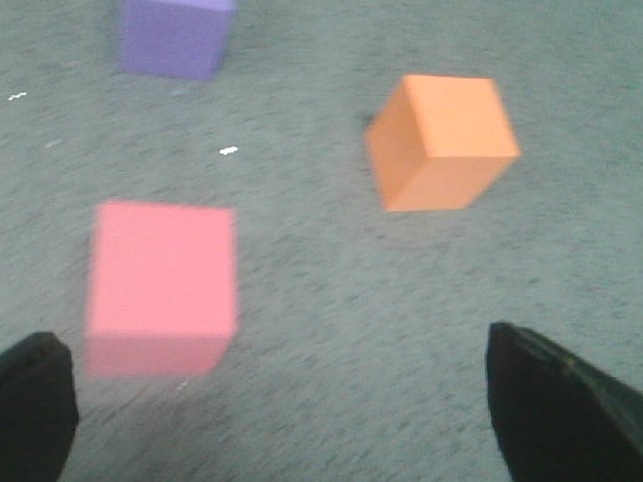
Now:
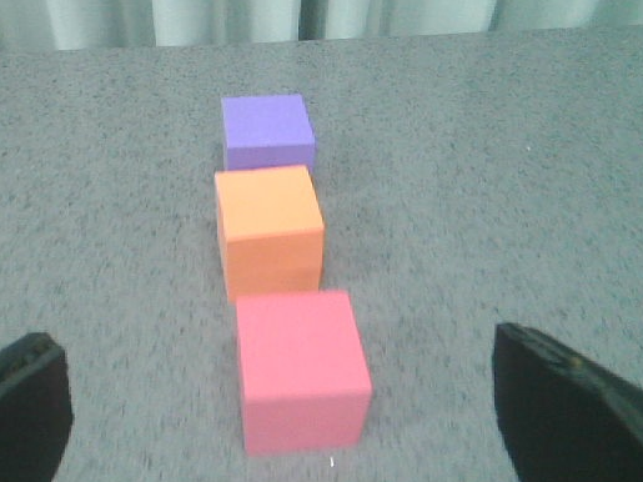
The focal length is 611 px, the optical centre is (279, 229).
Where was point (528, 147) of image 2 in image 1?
[460, 59]
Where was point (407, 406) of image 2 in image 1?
[271, 335]
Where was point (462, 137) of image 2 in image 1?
[395, 32]
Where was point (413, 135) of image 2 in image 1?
[344, 17]
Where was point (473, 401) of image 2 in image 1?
[338, 336]
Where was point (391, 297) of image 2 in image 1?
[279, 211]
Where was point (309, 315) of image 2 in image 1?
[179, 242]
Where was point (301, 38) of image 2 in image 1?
out of view
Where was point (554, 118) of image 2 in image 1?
[495, 28]
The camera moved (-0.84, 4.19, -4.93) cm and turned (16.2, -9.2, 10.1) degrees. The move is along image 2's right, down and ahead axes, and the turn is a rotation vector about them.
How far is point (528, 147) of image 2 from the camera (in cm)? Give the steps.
Match in image 1: (460, 59)
Lens distortion: small
Corrected for the turn = (460, 59) rotated by (-16.2, 9.2, -10.1) degrees = (543, 193)
Parallax in y = 193 - 147 = 46 px
Pixels from centre = 193 - 229 = -36 px
Depth = (focal length * move down - pixels from centre * move ahead) / parallax = (611 * 4.19 - (-36) * (-4.93)) / 46 = (2560.09 - 177.48) / 46 = 2382.61 / 46 = 51.8 cm
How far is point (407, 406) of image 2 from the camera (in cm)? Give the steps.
Match in image 1: (271, 335)
Lens distortion: small
Corrected for the turn = (271, 335) rotated by (-16.2, 9.2, -10.1) degrees = (411, 520)
Parallax in y = 520 - 406 = 114 px
Pixels from centre = 520 - 229 = 291 px
Depth = (focal length * move down - pixels from centre * move ahead) / parallax = (611 * 4.19 - 291 * (-4.93)) / 114 = (2560.09 - (-1434.63)) / 114 = 3994.72 / 114 = 35.0 cm
